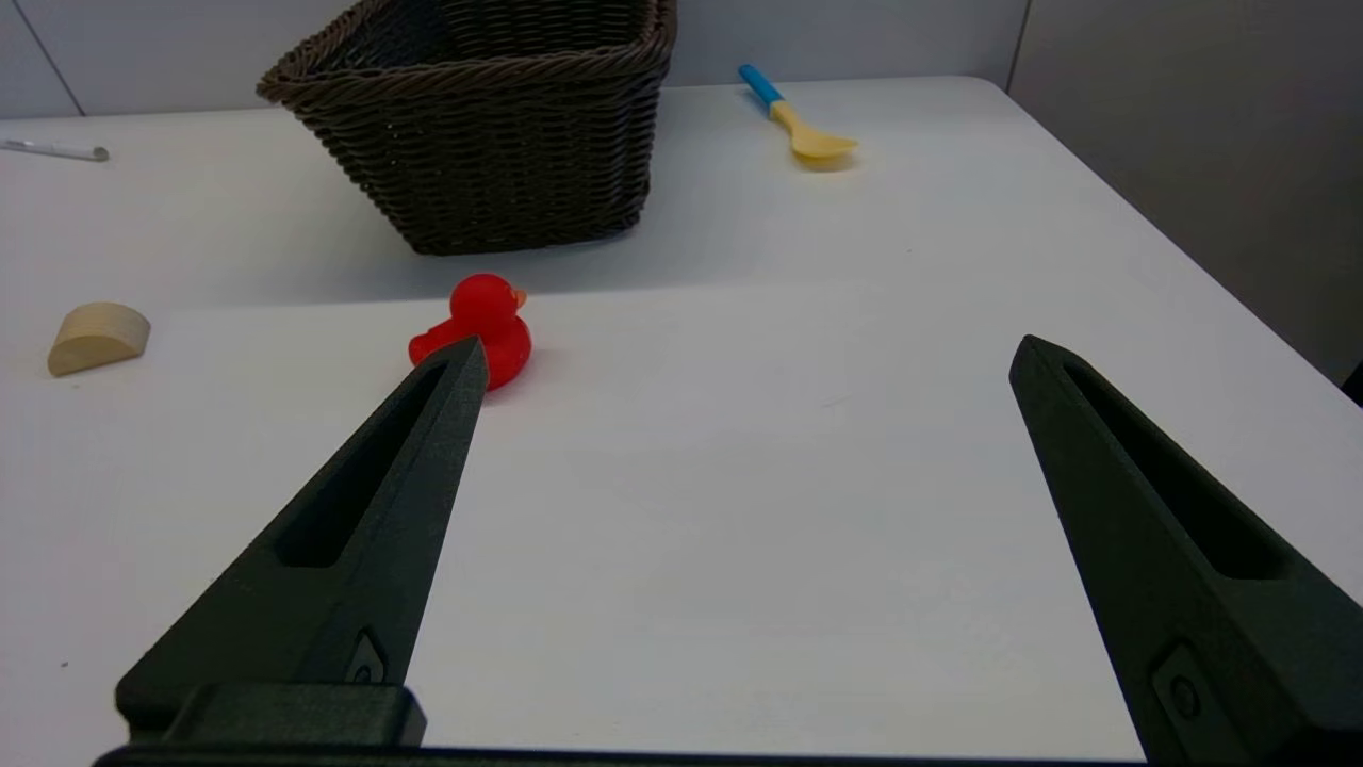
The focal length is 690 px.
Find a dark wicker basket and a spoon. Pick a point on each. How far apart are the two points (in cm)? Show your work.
Dark wicker basket: at (480, 140), depth ≈ 32.1 cm
Spoon: at (820, 145), depth ≈ 46.4 cm
Gap in the image plane ≈ 19.4 cm
Depth gap = 46.4 - 32.1 = 14.3 cm
Distance = sqrt(gap in the image plane^2 + depth gap^2) = sqrt(19.4^2 + 14.3^2) = 24.1 cm
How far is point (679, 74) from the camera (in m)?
0.582
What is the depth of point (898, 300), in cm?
32.7
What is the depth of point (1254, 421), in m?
0.257
